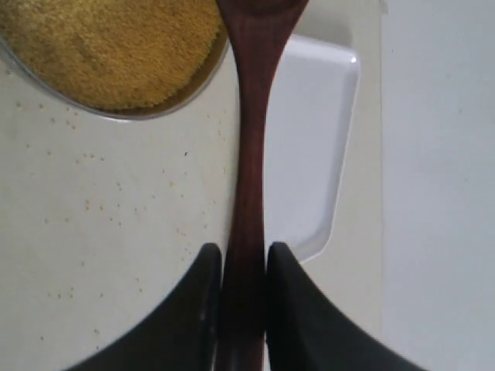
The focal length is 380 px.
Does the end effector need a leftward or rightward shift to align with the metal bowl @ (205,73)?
left
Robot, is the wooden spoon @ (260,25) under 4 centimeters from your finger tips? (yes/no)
no
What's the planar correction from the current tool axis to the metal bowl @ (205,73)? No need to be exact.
left by 2 centimeters, then up by 5 centimeters
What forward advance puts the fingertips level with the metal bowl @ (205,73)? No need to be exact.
13 centimeters
